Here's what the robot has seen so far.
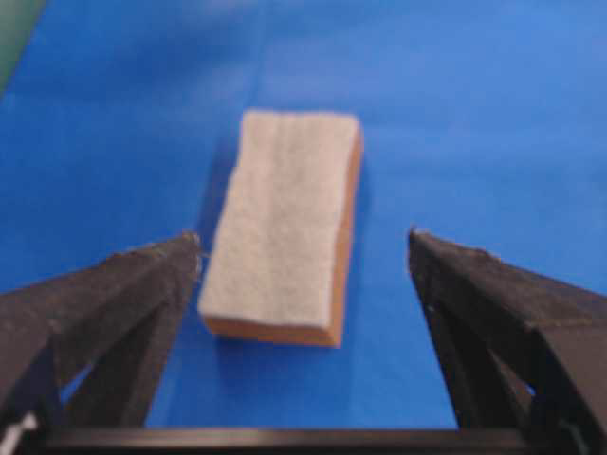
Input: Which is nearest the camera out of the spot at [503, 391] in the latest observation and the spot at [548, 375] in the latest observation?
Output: The spot at [548, 375] in the latest observation.
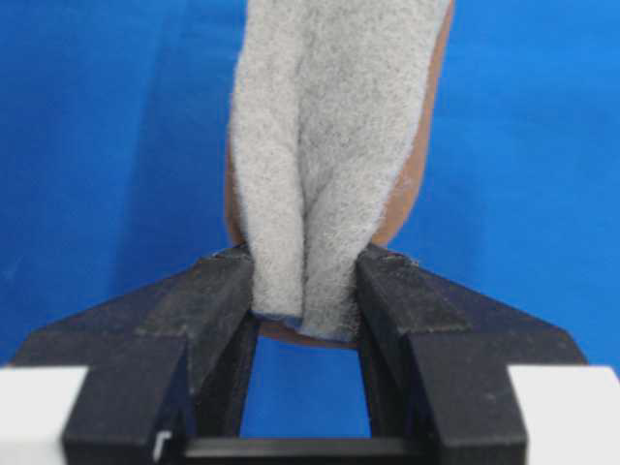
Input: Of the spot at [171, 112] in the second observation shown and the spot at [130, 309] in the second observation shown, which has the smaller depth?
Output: The spot at [130, 309] in the second observation shown.
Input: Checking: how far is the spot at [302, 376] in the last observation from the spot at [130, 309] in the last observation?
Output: About 93 mm.
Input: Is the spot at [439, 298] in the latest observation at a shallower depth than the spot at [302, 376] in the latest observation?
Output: Yes.
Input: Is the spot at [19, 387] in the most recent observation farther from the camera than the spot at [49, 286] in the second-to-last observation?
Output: No.
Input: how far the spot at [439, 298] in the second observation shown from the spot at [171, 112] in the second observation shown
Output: About 146 mm.
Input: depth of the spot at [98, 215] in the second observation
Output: About 218 mm.
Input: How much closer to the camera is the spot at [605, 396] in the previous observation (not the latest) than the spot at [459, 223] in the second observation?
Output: 115 mm.
